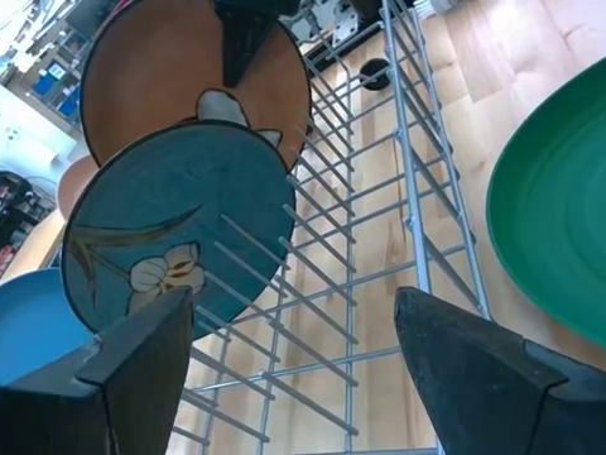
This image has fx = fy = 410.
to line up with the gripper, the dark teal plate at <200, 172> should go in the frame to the right.
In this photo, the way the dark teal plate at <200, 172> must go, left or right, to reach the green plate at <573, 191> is right.
